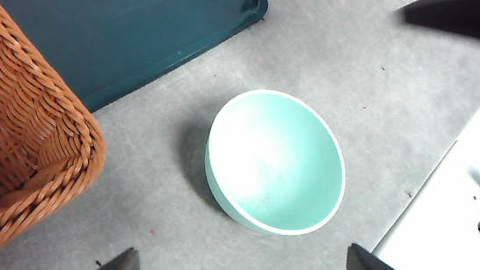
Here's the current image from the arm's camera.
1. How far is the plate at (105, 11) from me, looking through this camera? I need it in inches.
Somewhere near 13.8 in.
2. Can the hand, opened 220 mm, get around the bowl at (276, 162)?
yes
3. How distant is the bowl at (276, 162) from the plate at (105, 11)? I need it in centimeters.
The distance is about 20.2 cm.
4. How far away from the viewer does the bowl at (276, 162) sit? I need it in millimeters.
It's roughly 376 mm from the lens.
